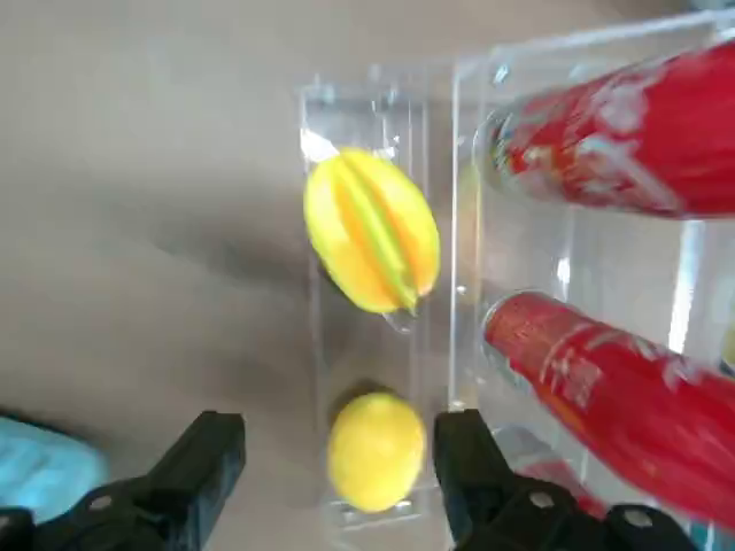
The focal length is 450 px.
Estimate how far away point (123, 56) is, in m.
0.254
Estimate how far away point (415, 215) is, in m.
0.256
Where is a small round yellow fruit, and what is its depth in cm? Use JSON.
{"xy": [377, 452], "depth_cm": 28.6}
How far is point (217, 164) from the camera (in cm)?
27.7
